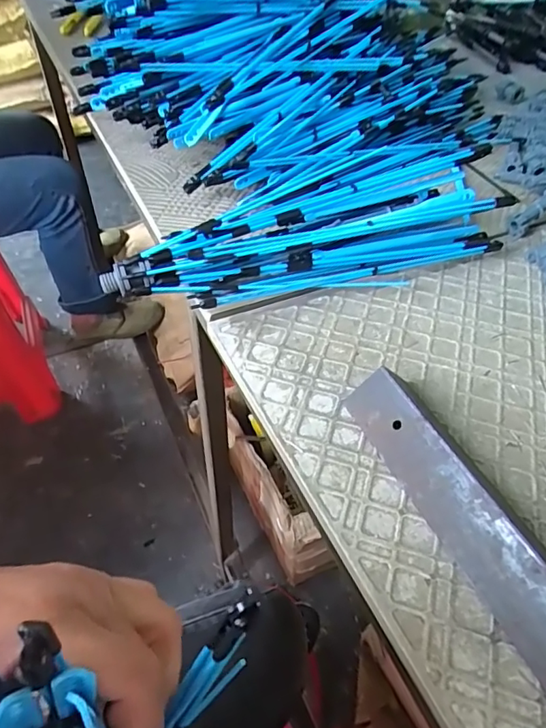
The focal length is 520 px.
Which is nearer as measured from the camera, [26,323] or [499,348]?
[499,348]

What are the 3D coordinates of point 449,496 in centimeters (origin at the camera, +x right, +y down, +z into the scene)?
(9.4, 7.1, 27.7)

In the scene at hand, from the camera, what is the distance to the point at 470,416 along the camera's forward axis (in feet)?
1.095

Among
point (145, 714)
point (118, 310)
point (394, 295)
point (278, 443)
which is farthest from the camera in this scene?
point (118, 310)

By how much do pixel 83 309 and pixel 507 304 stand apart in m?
1.026

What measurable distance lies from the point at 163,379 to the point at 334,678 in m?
0.686

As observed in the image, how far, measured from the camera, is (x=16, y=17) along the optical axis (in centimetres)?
182.6

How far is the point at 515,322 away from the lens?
39.9 centimetres

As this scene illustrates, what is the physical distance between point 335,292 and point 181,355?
82.1cm

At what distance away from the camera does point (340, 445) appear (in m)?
0.317

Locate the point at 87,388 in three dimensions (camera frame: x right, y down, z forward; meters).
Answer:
(-0.474, 0.063, 1.328)

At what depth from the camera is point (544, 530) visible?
0.282 m

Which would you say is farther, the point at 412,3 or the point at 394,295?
the point at 412,3

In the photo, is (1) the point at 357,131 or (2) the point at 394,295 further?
(1) the point at 357,131

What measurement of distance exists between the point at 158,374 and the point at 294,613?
0.821 metres

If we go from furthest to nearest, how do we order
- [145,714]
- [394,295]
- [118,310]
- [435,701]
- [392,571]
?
[118,310] > [394,295] > [392,571] > [435,701] > [145,714]

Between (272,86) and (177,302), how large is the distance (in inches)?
34.48

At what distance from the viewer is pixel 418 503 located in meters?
0.289

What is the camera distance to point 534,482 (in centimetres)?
30.2

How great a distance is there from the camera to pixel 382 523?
28.2cm

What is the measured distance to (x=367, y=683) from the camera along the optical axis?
34.80 inches

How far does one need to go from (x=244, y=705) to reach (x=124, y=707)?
1.116 feet

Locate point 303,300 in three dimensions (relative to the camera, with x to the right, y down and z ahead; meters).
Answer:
(0.024, -0.050, 0.409)
